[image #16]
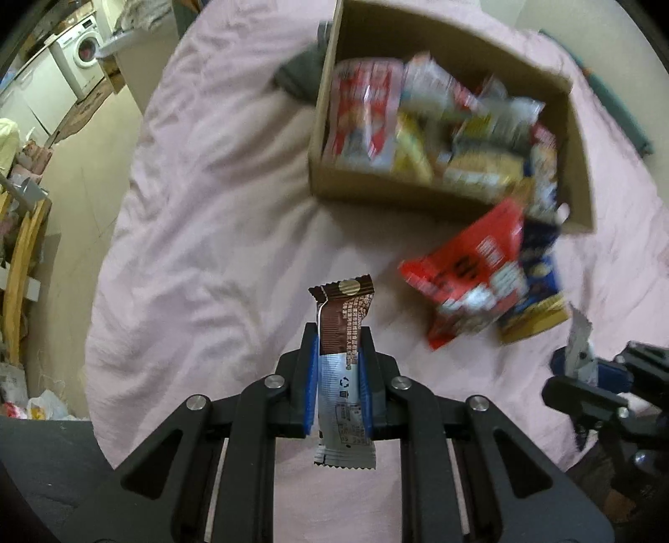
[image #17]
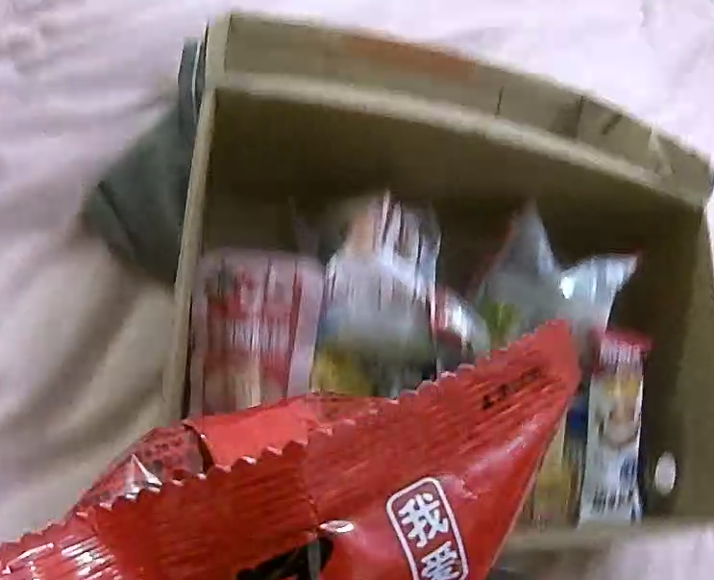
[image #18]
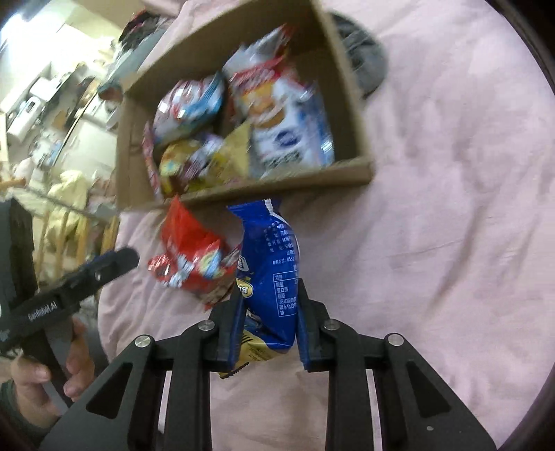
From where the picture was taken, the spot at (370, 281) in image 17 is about 26 centimetres away.
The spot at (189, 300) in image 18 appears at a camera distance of 23 centimetres.
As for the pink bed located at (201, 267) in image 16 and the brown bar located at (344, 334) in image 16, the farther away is the pink bed.
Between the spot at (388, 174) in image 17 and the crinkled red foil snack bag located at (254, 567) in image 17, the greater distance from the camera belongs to the spot at (388, 174) in image 17.
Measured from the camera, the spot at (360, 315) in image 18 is 14 centimetres away.
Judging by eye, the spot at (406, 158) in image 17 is 29 centimetres from the camera.
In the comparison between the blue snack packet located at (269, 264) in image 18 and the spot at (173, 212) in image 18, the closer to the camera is the blue snack packet located at (269, 264) in image 18.
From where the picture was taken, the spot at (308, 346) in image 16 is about 10 centimetres away.
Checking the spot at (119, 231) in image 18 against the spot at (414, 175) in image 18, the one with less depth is the spot at (414, 175) in image 18.
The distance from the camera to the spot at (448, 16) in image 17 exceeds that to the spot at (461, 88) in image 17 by 23 centimetres.
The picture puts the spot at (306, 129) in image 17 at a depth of 27 centimetres.
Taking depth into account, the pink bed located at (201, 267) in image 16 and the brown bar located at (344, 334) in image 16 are 14 centimetres apart.
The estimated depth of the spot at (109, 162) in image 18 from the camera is 197 centimetres.
